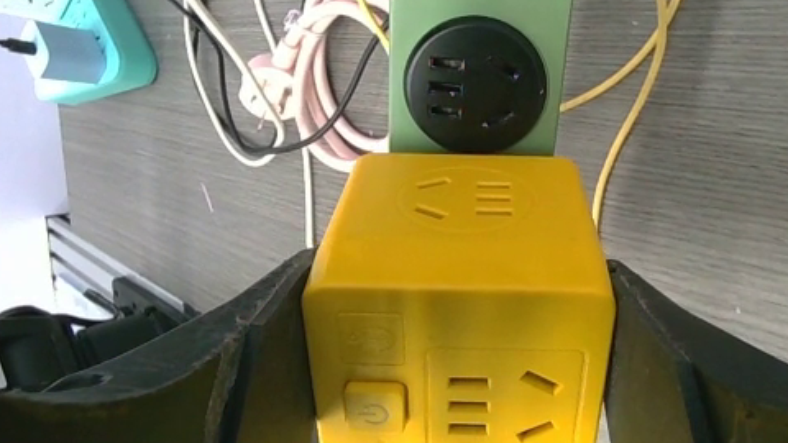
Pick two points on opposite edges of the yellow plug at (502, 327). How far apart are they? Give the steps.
Real size ≈ 5.7 cm
Edges: (305, 324), (610, 330)
Size in the image = sqrt((610 - 305)^2 + (330 - 324)^2) = 305 px
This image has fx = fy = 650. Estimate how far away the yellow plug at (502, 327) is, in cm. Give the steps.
Distance = focal length * real size / size in the image = 650 * 5.7 / 305 = 12.1 cm
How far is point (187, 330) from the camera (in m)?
0.095
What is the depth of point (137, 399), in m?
0.062
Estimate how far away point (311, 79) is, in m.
0.354
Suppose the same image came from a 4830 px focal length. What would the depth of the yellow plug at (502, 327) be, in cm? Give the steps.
Distance = focal length * real size / size in the image = 4830 * 5.7 / 305 = 90.3 cm
